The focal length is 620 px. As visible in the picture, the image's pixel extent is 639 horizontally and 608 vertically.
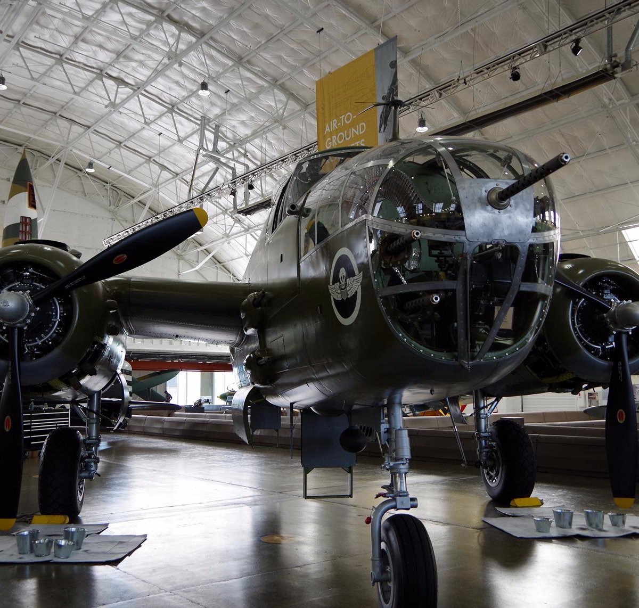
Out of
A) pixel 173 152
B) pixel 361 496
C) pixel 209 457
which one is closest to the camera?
pixel 361 496

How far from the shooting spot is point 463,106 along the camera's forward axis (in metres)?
22.0

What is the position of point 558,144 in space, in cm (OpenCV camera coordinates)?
(843, -563, 2200)

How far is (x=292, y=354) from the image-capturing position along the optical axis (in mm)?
5430

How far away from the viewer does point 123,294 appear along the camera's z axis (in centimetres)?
713

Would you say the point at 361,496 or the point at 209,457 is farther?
the point at 209,457

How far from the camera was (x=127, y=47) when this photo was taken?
24031mm

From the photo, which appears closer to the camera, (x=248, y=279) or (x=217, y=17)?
(x=248, y=279)

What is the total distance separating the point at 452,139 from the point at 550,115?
19081 mm

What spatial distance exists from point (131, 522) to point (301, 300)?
413cm

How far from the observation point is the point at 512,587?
469 centimetres

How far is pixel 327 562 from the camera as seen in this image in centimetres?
549

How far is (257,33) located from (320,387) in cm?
1924

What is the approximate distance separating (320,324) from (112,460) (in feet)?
39.2

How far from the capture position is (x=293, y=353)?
5.40 meters

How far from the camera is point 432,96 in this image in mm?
16719

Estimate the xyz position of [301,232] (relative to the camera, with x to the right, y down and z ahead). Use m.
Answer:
(-0.15, -0.59, 5.17)

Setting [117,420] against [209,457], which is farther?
[209,457]

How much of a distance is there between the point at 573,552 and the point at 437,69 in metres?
17.9

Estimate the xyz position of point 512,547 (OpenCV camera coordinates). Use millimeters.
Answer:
(1833, 2313, 5922)

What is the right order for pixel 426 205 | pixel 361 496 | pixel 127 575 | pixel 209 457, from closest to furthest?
1. pixel 426 205
2. pixel 127 575
3. pixel 361 496
4. pixel 209 457

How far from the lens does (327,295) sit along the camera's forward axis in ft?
14.9

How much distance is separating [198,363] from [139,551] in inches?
1032
